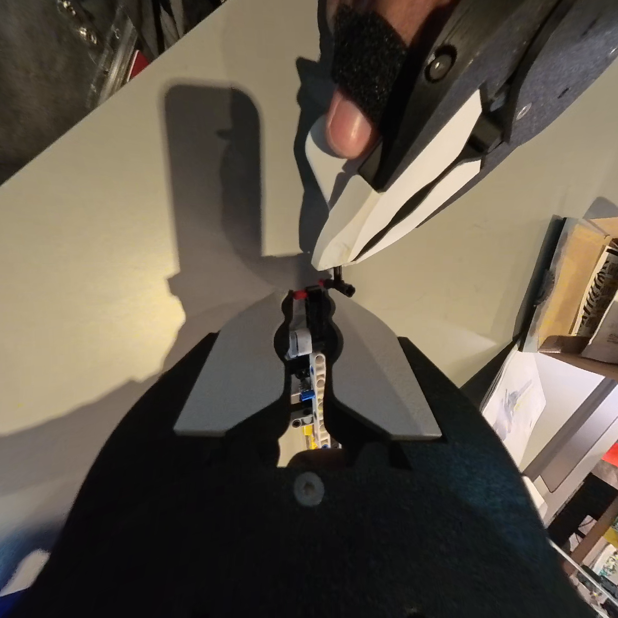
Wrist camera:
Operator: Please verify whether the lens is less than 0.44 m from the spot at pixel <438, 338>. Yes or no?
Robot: Yes.
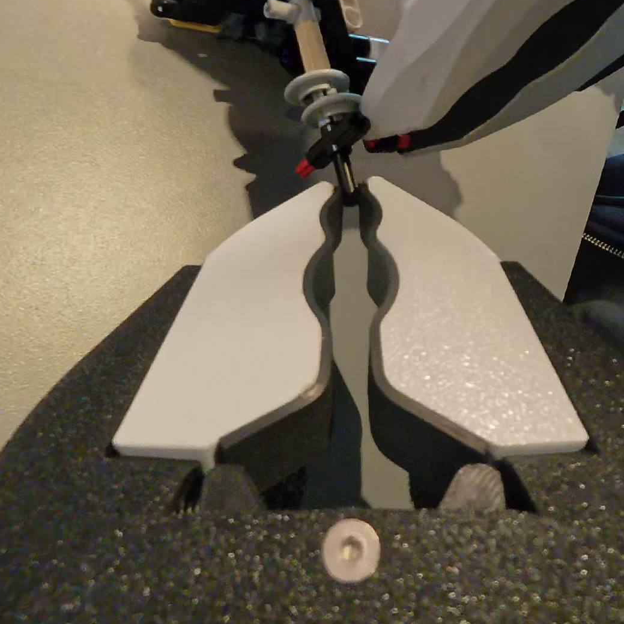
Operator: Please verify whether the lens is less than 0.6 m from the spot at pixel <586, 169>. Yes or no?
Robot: Yes.
